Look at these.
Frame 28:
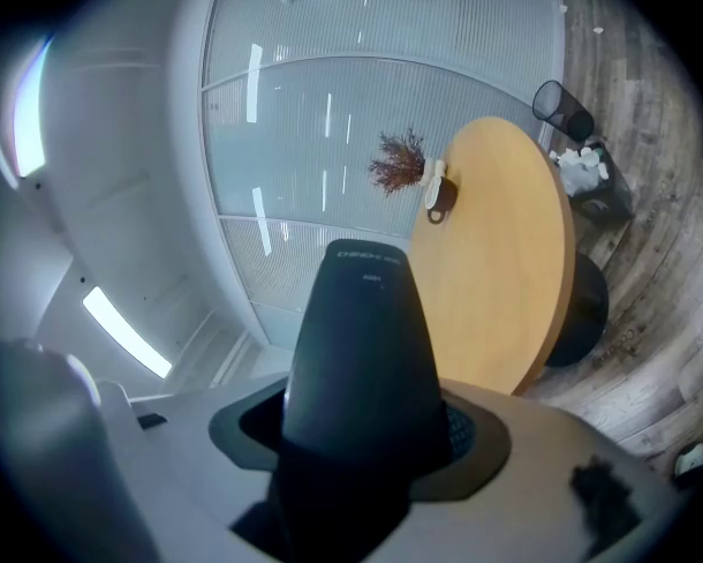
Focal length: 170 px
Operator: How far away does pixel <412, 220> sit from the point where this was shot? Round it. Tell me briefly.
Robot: From the viewpoint of this photo, pixel <412, 220> is 107cm away.
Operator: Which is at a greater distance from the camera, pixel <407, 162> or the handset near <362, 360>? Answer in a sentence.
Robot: In terms of distance to the camera, between pixel <407, 162> and the handset near <362, 360> the larger belongs to pixel <407, 162>.
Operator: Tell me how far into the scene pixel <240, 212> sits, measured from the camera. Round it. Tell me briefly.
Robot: In camera coordinates, pixel <240, 212> has a depth of 129cm.
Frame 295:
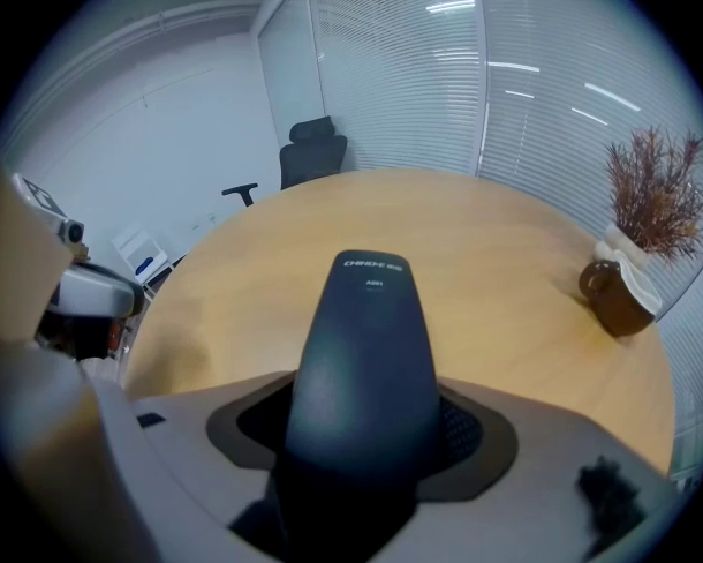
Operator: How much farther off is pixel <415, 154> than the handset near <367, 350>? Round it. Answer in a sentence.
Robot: Behind the handset near <367, 350>, at a greater camera distance, sits pixel <415, 154>, by 66cm.
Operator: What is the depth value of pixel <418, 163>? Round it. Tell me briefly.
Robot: Pixel <418, 163> has a depth from the camera of 75cm.
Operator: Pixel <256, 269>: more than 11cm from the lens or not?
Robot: yes
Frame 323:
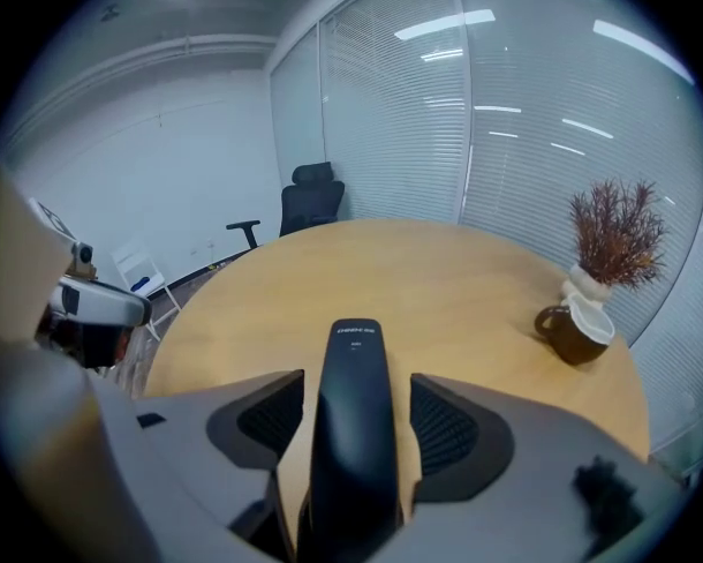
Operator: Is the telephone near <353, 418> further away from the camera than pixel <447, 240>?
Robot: no
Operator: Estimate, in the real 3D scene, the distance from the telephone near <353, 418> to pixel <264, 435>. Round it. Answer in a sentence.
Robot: Measured point to point, the telephone near <353, 418> and pixel <264, 435> are 5cm apart.
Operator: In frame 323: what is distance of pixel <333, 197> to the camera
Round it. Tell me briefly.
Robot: Along the camera's viewing axis, pixel <333, 197> is 116cm out.
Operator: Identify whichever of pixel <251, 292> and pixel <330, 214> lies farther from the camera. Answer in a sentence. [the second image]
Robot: As for pixel <251, 292> and pixel <330, 214>, the farther away is pixel <330, 214>.
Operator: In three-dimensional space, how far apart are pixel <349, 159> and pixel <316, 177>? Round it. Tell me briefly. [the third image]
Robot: The real-world distance between pixel <349, 159> and pixel <316, 177> is approximately 28cm.
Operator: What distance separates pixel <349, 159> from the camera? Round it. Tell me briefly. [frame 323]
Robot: The camera's distance to pixel <349, 159> comes out to 107cm.
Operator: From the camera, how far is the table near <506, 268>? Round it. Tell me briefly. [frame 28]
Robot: The table near <506, 268> is at a depth of 19cm.
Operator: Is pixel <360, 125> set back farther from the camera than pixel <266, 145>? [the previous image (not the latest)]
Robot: no
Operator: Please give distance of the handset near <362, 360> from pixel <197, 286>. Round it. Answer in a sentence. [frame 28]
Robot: The straight-line distance between the handset near <362, 360> and pixel <197, 286> is 310cm.
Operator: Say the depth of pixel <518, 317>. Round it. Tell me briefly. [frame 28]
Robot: Along the camera's viewing axis, pixel <518, 317> is 15cm out.
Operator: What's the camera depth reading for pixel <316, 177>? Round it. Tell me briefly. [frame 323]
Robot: The picture puts pixel <316, 177> at a depth of 118cm.
